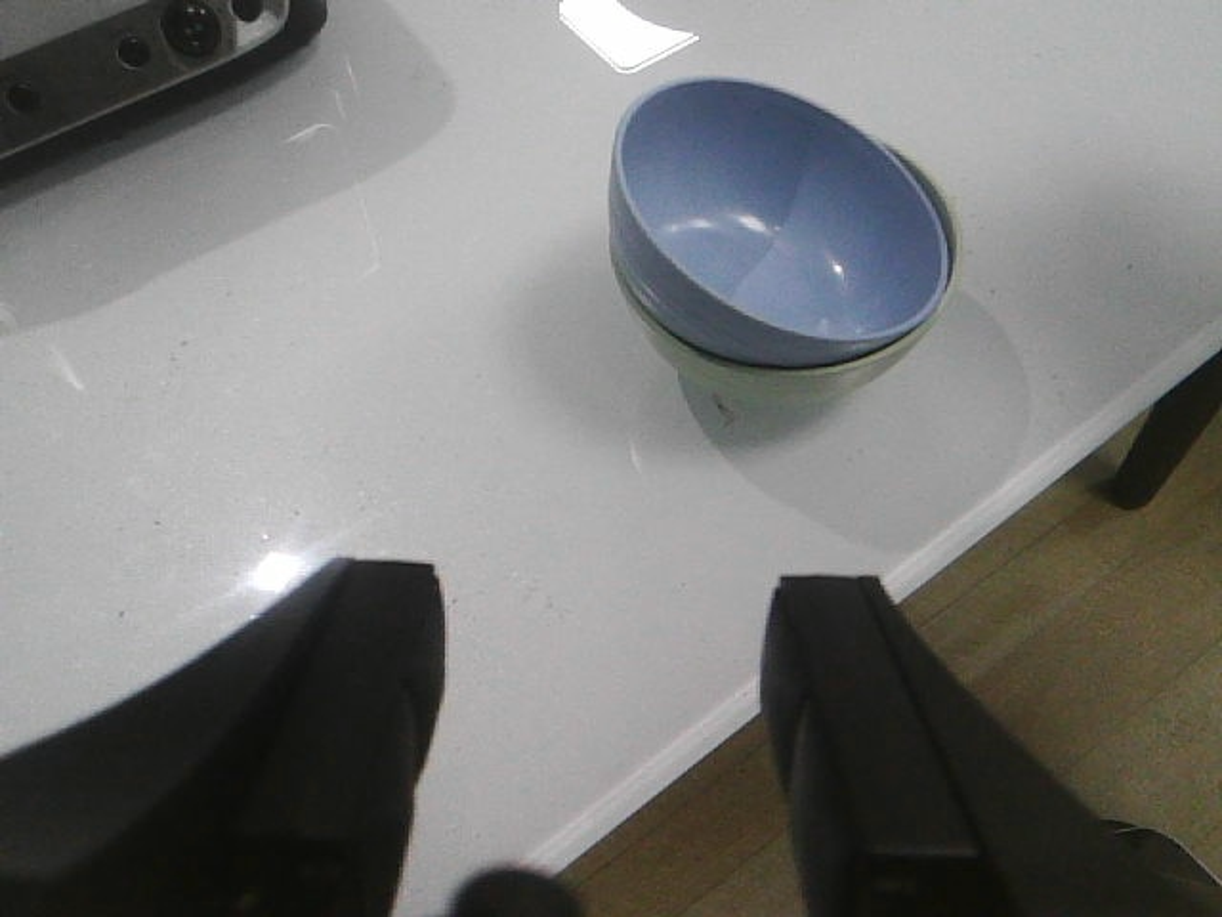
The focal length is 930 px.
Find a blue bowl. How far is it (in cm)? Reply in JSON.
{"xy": [778, 239], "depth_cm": 42.0}
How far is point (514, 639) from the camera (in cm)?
34.4
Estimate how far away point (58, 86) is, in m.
0.46
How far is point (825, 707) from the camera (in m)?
0.09
